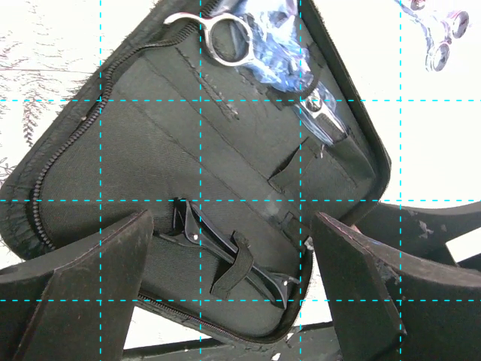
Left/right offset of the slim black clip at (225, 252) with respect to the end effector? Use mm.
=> left: 5
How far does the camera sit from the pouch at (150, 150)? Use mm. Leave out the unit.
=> 157
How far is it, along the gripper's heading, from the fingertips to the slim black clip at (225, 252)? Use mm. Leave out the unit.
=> 9
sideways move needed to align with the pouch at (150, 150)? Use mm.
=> left: 44
